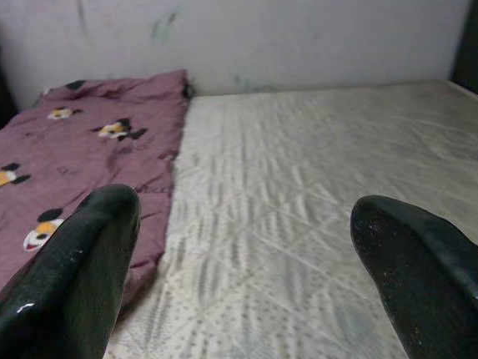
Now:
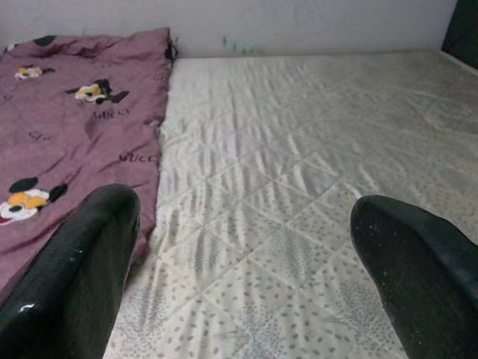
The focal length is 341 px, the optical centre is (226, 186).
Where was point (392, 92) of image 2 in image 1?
[398, 122]
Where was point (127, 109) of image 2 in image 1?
[144, 145]
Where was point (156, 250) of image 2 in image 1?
[164, 274]
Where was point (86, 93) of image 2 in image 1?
[109, 131]
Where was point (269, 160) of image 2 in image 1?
[274, 190]
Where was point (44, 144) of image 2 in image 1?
[70, 178]
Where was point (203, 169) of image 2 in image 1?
[211, 200]
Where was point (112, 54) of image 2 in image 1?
[133, 95]
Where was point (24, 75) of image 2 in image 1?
[56, 116]
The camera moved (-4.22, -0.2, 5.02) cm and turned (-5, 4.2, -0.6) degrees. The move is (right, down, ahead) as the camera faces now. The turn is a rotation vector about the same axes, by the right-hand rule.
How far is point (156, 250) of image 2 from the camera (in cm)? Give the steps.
Match in image 1: (164, 274)
Lens distortion: small
Corrected for the turn = (164, 274) rotated by (5, -4.2, 0.6) degrees = (138, 243)
Disparity in x = 138 − 156 = -18 px
Pixels from centre = 138 − 226 = -88 px
Depth = (focal length × move right − pixels from centre × move ahead) / disparity = (341 × (-4.22) − (-88) × 5.02) / (-18) = (-1439.02 − (-441.76)) / (-18) = -997.26 / (-18) = 55.4 cm
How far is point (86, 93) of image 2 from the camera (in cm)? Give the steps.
Match in image 1: (109, 131)
Lens distortion: small
Corrected for the turn = (109, 131) rotated by (5, -4.2, 0.6) degrees = (79, 96)
Disparity in x = 79 − 86 = -7 px, too small to triangulate
Depth ≈ 101.4 cm
